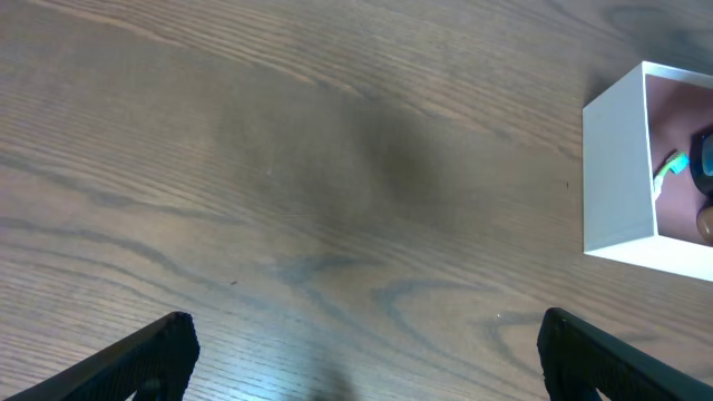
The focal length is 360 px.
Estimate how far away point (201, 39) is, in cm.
42.2
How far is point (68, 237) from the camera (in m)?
0.341
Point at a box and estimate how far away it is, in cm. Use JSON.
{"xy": [642, 120], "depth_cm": 34.7}
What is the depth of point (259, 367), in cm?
32.9
